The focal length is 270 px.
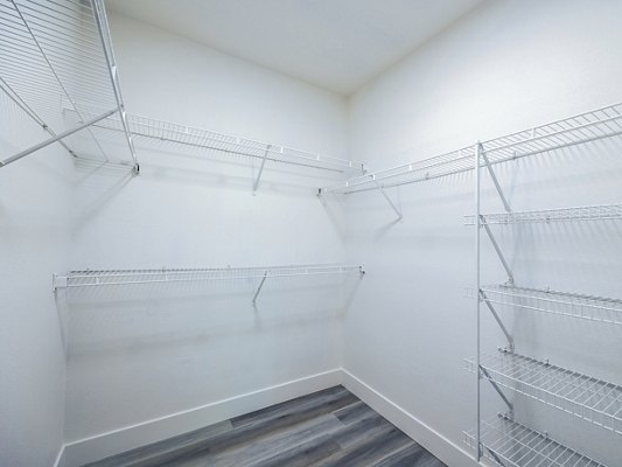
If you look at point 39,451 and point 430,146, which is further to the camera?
point 430,146

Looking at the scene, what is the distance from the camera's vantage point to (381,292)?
2121 millimetres

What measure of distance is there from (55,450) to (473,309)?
230 cm

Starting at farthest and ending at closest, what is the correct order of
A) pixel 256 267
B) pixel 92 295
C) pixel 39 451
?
pixel 256 267 > pixel 92 295 > pixel 39 451

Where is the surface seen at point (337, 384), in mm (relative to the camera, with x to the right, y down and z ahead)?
(253, 1384, 2444)

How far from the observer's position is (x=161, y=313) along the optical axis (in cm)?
181

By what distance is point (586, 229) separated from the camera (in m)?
1.08

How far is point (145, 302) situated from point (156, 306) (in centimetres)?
7

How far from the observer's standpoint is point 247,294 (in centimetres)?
208

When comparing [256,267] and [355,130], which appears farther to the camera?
[355,130]

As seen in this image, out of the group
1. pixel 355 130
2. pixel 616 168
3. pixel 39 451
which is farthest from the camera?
pixel 355 130

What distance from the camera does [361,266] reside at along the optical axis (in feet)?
7.65

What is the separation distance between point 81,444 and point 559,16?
10.8 ft

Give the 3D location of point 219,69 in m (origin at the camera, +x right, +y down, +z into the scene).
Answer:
(-0.66, -1.21, 2.00)

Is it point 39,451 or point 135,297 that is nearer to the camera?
point 39,451

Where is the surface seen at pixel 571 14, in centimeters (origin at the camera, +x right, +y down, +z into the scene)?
(115, -97, 113)

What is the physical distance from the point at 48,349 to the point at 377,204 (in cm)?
211

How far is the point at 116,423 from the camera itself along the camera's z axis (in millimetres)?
1671

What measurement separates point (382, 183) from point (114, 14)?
2.04 metres

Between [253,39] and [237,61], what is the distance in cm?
26

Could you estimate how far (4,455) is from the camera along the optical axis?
0.94 meters

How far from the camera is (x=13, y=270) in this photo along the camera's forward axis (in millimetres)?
1017

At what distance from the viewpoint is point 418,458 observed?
1627 millimetres
